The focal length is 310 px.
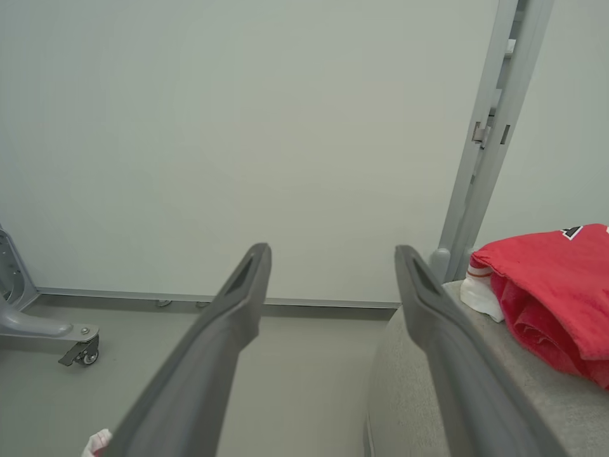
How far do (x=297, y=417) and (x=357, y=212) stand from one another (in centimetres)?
40.2

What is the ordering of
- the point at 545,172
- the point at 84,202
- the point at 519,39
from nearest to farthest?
the point at 519,39 < the point at 545,172 < the point at 84,202

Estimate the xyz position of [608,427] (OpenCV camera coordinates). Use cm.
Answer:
(22.5, 14.8, 20.7)

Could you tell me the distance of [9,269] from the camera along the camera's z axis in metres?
0.711

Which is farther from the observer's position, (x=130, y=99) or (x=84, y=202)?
(x=84, y=202)

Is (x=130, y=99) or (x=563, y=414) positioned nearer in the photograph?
(x=563, y=414)

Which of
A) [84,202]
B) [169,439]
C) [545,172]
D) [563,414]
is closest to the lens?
[169,439]

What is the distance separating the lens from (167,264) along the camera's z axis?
709 mm

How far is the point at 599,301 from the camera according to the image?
21.4cm

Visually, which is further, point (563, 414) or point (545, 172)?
point (545, 172)

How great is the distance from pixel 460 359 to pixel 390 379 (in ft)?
1.107

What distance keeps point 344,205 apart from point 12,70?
2.059 feet

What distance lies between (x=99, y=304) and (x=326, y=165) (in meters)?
0.701

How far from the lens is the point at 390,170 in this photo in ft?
1.909

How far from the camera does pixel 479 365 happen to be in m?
0.063

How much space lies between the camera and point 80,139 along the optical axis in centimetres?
58.2

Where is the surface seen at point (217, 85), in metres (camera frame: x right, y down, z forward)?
(-0.146, -0.241, 0.528)

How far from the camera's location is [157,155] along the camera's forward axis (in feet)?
1.936

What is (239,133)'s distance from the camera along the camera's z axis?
0.565 metres

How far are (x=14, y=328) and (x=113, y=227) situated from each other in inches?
10.87

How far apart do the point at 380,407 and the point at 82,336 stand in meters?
0.608

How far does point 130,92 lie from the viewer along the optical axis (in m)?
0.539

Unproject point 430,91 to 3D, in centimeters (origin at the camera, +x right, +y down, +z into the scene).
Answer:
(21.4, -23.4, 51.5)
